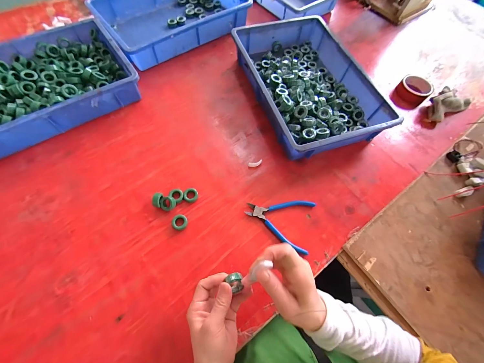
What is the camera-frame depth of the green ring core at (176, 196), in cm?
46.0
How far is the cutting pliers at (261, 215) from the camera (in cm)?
45.6
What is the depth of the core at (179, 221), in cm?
43.6
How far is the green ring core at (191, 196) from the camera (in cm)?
46.4
